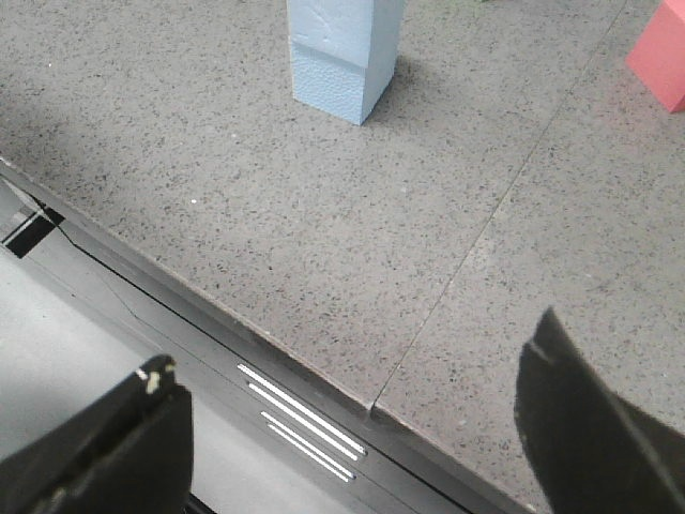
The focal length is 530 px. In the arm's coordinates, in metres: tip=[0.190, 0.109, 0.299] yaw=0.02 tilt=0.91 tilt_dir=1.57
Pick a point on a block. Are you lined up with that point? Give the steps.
Block: at (344, 42)
Spot straight below the gripper: (345, 495)
Offset right in the image ≈ 0.003 m
Offset up in the image ≈ 0.257 m
Image right, in the arm's axes = (cos(yaw), sin(yaw)) = (cos(0.02), sin(0.02)) = (1.000, 0.020)
Image up, in the arm's axes = (-sin(yaw), cos(yaw)) = (-0.020, 1.000)
Move = offset right · image right + offset up · image up = 0.003 · (1.000, 0.020) + 0.257 · (-0.020, 1.000) = (-0.002, 0.257) m
Target = tip + move = (0.190, 0.109) + (-0.002, 0.257) = (0.188, 0.366) m
Length of the move = √((-0.002)² + 0.257²) = 0.257 m
Lined up (within 0.02 m)? 0.257 ≥ 0.02, so no
